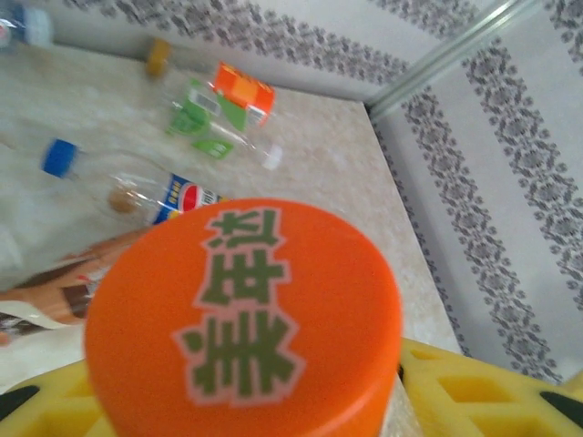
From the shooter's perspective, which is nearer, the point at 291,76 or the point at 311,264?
the point at 311,264

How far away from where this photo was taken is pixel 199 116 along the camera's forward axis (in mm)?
378

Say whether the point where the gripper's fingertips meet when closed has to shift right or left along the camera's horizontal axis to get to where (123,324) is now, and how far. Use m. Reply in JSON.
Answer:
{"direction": "left", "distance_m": 0.025}

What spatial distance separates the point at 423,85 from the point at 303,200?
1.278ft

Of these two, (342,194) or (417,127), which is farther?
(417,127)

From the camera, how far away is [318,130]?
592 millimetres

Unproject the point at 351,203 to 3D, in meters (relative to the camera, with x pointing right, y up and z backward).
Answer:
(0.106, 0.029, -0.578)

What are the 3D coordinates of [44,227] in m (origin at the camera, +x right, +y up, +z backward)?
(-0.204, -0.005, -0.301)

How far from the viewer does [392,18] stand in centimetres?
53.2

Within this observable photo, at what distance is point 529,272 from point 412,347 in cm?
65.0

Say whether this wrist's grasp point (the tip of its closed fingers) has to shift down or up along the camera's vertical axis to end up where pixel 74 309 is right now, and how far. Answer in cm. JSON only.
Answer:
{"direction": "down", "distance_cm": 2.8}

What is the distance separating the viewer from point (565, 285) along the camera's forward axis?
0.568 metres

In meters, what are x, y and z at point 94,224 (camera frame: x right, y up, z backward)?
(-0.175, -0.003, -0.326)

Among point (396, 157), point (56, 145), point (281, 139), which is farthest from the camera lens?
point (396, 157)

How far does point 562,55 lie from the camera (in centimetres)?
54.0

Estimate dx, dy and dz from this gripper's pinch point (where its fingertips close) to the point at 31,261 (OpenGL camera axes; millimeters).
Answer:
(-206, 2, -193)

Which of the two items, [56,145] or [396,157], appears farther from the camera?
[396,157]

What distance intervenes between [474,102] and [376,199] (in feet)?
0.827

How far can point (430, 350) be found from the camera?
0.265 ft

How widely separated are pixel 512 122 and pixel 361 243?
0.669 m

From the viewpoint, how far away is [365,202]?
603 mm

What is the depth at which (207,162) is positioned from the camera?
430 millimetres

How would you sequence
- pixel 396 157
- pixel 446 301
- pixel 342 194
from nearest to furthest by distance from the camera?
pixel 342 194 → pixel 446 301 → pixel 396 157

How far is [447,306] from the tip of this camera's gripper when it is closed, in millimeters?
709

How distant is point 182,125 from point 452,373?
0.369 metres

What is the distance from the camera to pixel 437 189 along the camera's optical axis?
2.309 feet

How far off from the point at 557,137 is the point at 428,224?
25.8cm
